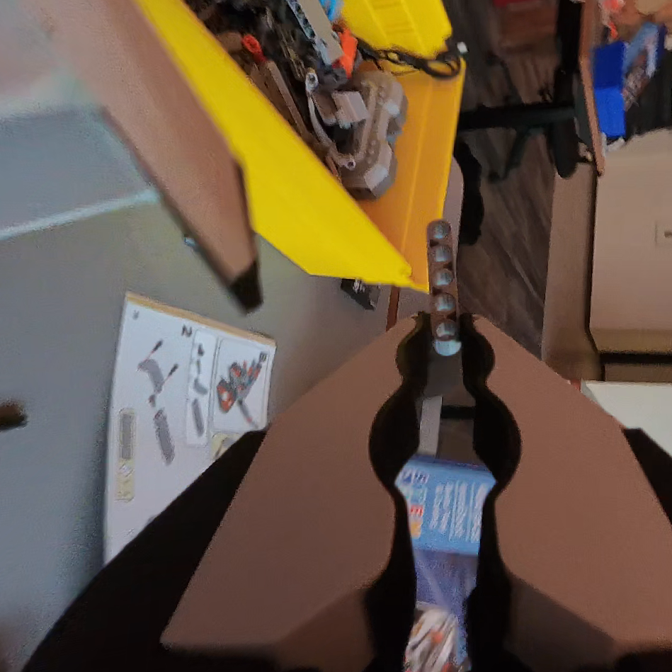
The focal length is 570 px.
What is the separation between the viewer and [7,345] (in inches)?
11.09

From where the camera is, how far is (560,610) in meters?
0.06

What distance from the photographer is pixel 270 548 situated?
77 mm

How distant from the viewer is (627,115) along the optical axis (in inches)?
89.98

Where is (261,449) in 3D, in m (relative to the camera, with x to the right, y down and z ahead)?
(-0.011, 0.019, 0.095)

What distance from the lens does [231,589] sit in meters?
0.07

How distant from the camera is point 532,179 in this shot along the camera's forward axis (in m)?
4.21

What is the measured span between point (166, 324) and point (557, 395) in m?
0.29

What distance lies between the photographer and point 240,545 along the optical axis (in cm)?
7.8

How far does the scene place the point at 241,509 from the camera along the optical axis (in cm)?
8.4

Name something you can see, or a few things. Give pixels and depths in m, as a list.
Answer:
- grey holed beam (442,271): 0.151 m
- yellow bin (319,219): 0.363 m

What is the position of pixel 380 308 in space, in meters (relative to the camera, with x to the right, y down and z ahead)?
(0.051, -0.026, 0.579)
